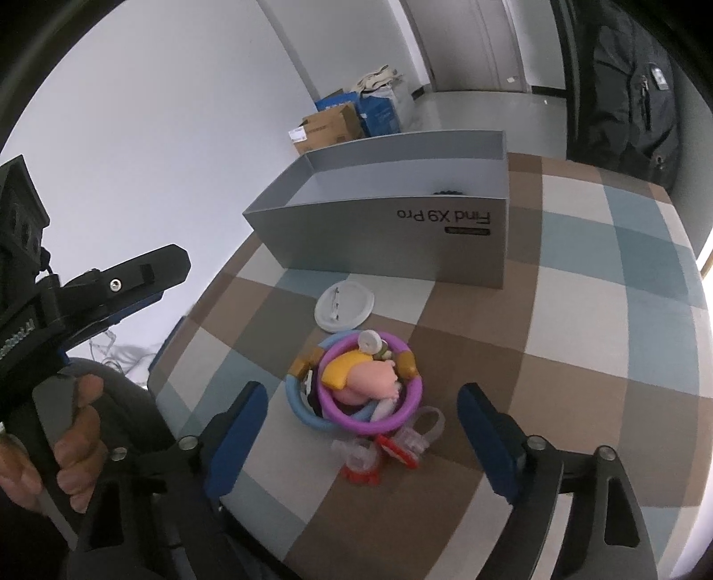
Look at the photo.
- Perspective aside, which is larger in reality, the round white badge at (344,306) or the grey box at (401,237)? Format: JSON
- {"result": "grey box"}
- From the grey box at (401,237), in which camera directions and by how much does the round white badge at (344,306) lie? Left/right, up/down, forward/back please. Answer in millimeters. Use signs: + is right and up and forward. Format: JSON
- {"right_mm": -33, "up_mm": -38, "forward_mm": 33}
